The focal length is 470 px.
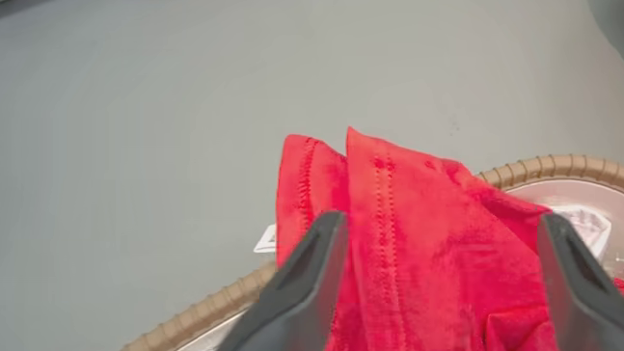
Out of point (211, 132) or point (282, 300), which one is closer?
point (282, 300)

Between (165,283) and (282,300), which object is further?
(165,283)

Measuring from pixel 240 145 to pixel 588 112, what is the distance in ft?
0.97

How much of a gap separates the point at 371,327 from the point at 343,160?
0.07 m

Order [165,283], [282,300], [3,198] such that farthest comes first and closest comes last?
[3,198] > [165,283] > [282,300]

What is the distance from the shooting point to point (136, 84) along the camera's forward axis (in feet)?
1.44

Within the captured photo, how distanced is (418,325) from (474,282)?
0.03 m

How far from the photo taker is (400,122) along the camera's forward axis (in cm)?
38.8

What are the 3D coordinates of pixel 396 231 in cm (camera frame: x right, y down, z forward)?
(3.2, 2.1, 17.7)

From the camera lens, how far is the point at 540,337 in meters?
0.20

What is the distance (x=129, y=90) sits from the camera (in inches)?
17.17

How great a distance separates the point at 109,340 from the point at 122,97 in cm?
19.6

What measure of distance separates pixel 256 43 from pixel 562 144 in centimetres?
28.1

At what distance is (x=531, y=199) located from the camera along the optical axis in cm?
20.9

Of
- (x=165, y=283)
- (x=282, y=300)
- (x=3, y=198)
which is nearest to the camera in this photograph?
(x=282, y=300)

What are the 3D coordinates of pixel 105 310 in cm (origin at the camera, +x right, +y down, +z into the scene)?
(-13.8, 9.3, 35.6)

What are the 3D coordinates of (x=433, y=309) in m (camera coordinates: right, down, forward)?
(0.048, 0.054, 0.181)

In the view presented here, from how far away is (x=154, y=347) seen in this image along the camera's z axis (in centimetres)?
19.0

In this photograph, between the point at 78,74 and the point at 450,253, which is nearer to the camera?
the point at 450,253

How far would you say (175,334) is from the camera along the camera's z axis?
0.19 meters

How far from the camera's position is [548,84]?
38.7 centimetres

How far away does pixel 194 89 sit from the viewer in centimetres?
42.8

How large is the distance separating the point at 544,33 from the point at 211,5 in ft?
1.01
